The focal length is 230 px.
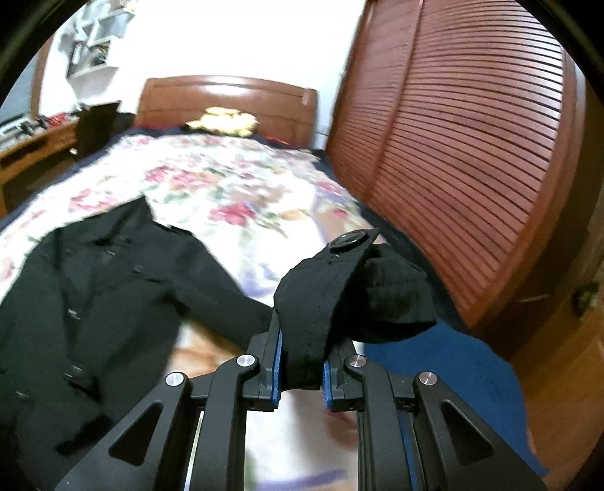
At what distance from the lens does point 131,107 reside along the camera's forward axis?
123.9 cm

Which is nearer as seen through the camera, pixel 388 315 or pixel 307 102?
pixel 388 315

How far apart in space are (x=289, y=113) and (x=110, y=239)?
167.3cm

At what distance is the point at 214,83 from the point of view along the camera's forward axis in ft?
4.342

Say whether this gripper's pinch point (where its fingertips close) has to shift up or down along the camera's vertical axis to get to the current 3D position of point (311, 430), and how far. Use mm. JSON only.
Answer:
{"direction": "down", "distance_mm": 126}

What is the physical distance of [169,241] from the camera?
31.7cm

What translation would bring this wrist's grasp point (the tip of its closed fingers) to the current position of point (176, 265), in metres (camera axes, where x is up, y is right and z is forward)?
(0.031, -0.170, 0.151)

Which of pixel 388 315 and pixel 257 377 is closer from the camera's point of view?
pixel 257 377

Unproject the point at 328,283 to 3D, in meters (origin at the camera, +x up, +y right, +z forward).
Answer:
(-0.009, 0.010, 0.095)

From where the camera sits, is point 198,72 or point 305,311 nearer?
point 305,311

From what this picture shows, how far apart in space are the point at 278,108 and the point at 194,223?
1.547 meters

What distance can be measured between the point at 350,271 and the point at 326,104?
2.030m

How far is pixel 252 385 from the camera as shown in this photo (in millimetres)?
64

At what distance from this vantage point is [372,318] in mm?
108

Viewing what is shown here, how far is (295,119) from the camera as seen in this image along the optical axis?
5.131 ft

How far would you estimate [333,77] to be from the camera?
1516 mm

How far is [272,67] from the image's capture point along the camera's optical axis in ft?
4.569

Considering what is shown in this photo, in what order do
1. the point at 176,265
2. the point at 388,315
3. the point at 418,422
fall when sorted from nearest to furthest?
1. the point at 418,422
2. the point at 388,315
3. the point at 176,265

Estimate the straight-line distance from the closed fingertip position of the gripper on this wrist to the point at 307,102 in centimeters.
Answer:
190.4

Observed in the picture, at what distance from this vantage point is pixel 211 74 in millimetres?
1305

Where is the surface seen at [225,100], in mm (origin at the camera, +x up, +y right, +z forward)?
(1195, -573, 1384)

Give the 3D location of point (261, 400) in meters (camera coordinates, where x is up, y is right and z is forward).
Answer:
(-0.041, -0.012, 0.060)

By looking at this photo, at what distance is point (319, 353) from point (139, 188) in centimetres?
60.4

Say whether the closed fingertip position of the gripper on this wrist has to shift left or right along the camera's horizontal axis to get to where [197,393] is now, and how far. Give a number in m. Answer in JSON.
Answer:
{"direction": "left", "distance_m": 0.033}

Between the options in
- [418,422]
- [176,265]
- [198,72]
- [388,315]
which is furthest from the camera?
[198,72]

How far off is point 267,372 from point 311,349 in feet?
0.060

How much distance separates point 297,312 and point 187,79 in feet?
6.775
